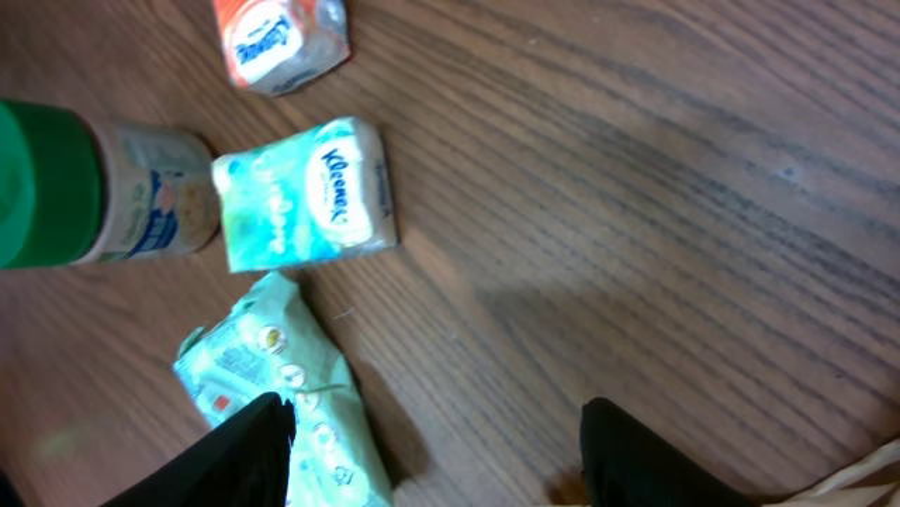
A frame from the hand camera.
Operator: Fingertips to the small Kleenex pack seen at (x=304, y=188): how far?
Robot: 12.0 cm
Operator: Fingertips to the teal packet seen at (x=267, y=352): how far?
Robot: 12.3 cm
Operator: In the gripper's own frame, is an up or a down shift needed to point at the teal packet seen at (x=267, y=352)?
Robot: down
